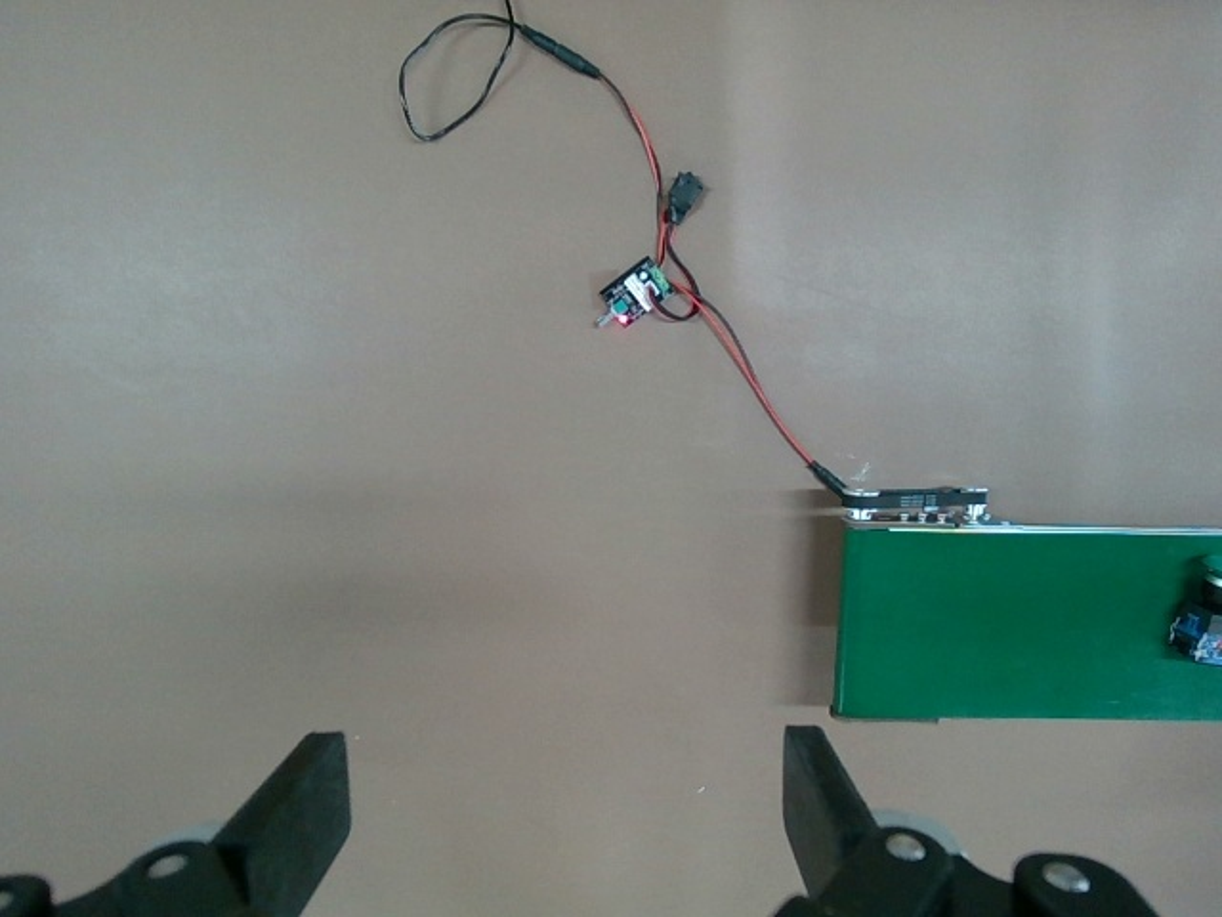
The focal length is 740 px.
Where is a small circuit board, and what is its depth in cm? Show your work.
Pixel: (642, 285)
Edge pixels: (596, 323), (661, 273)
Apparent size = √((661 - 596)² + (323 - 273)²) = 82 px
Physical size ≈ 6.5 cm
Distance = focal length × physical size / apparent size = 740 × 6.5 / 82 = 58.7 cm
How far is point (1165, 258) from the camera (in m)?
0.594
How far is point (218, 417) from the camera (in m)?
0.607
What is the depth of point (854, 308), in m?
0.599
